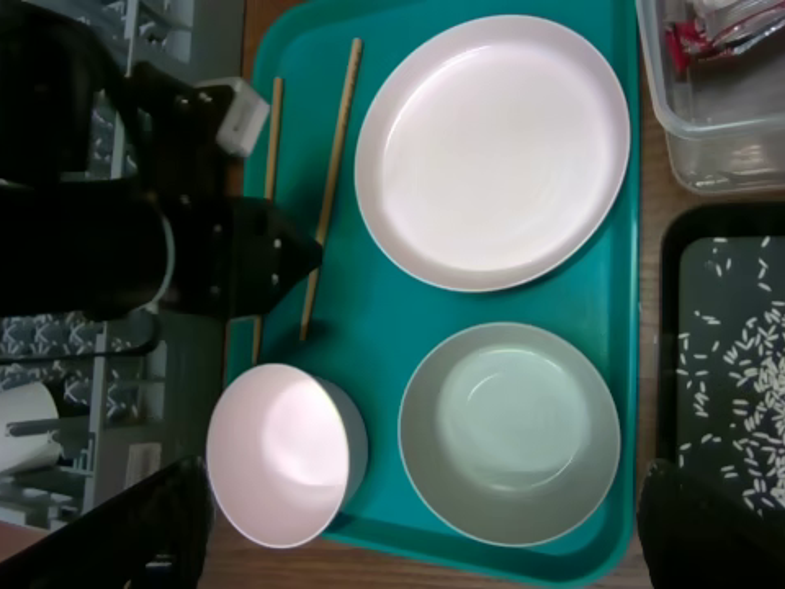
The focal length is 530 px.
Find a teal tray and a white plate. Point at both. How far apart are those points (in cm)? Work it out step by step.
Teal tray: pixel (385, 316), depth ~ 38.7 cm
White plate: pixel (494, 139), depth ~ 36.3 cm
Difference across the image ~ 14.4 cm
Depth difference = 38.7 - 36.3 = 2.4 cm
Total distance = sqrt(difference across the image**2 + depth difference**2) = sqrt(14.4**2 + 2.4**2) = 14.6 cm
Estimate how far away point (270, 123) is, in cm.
45.1
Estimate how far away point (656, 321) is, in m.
0.31
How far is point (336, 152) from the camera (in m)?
0.42
